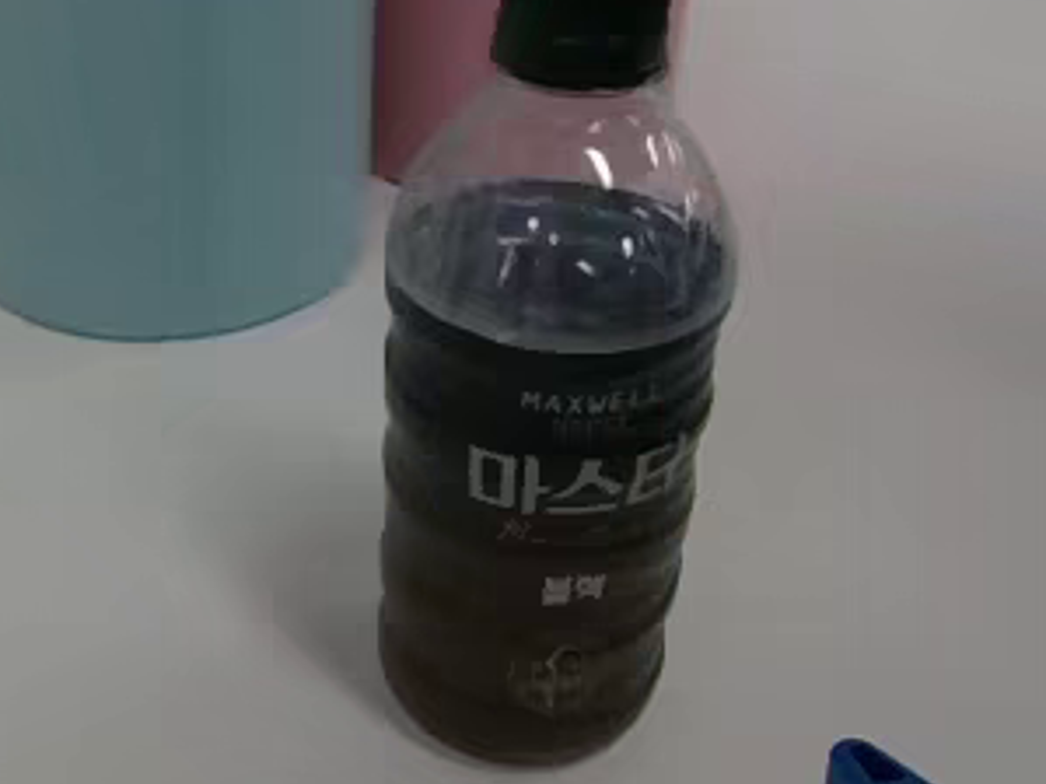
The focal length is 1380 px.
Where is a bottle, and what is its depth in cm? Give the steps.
Position in the image: (557, 390)
Edges: (387, 337), (716, 344)
Apparent size = √((716 − 387)² + (344 − 337)²) = 329 px
Real size ≈ 6.3 cm
Depth = focal length × real size / apparent size = 1380 × 6.3 / 329 = 26.4 cm
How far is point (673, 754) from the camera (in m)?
0.32
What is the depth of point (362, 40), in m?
0.46
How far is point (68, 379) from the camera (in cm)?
45.5
